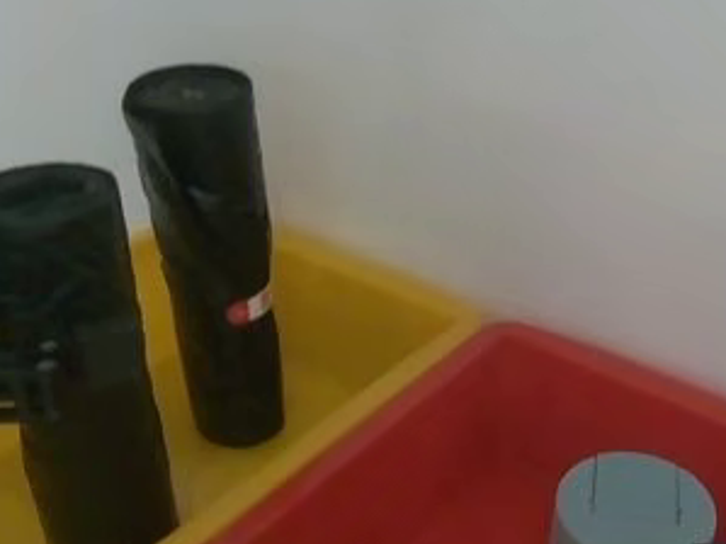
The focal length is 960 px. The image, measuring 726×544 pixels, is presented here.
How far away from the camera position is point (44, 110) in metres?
0.56

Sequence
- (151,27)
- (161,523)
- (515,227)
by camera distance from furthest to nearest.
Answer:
(151,27)
(515,227)
(161,523)

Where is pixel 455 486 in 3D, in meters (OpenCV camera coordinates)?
(0.038, 0.089, 0.390)

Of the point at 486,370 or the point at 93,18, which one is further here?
the point at 93,18

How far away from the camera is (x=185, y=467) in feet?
1.38

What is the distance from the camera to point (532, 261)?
0.40m

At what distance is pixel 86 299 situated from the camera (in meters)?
0.29

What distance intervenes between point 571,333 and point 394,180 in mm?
102

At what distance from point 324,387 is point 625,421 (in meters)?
0.15

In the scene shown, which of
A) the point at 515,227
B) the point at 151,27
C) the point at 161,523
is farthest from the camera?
the point at 151,27

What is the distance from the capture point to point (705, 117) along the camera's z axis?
1.050ft

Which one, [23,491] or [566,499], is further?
[23,491]

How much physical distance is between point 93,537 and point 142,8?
25.9 cm

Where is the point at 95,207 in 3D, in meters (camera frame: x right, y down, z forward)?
(-0.075, -0.018, 0.280)

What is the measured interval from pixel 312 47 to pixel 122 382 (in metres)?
0.18

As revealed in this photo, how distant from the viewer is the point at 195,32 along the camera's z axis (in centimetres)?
46.3

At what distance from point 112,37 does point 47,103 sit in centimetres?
8.0

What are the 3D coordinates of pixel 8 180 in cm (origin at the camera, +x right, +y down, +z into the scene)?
(-10.4, -2.6, 29.5)

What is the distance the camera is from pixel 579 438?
0.38m

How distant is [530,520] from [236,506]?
0.14m

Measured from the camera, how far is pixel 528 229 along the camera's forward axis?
39.1cm

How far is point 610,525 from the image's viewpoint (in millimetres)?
273
